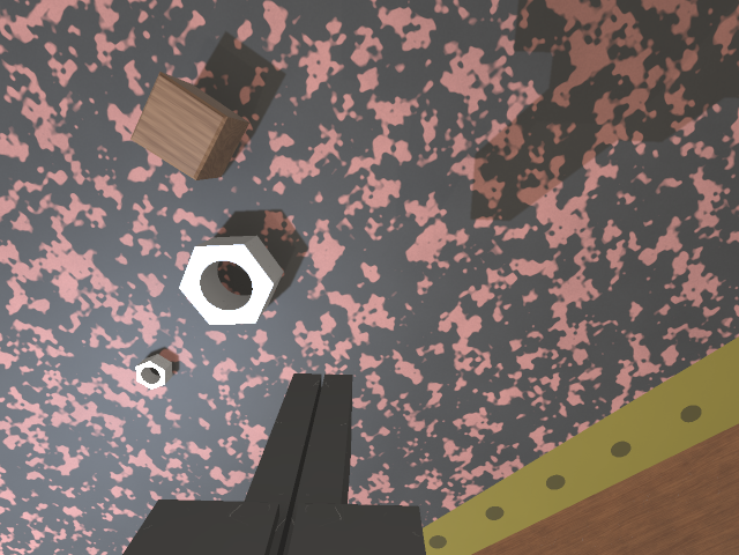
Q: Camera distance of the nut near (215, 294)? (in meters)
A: Measured from the camera, the nut near (215, 294) is 0.155 meters away.
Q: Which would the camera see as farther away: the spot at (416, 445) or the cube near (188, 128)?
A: Comparing the spot at (416, 445) with the cube near (188, 128), the object at greater depth is the spot at (416, 445).
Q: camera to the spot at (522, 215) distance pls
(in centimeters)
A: Looking through the camera, the spot at (522, 215) is about 15.3 centimeters away.
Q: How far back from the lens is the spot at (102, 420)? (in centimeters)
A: From the viewpoint of this photo, the spot at (102, 420) is 18.6 centimeters away.
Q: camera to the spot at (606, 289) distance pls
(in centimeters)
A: The estimated depth of the spot at (606, 289) from the camera is 16.2 centimeters.
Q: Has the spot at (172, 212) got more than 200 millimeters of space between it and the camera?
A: No
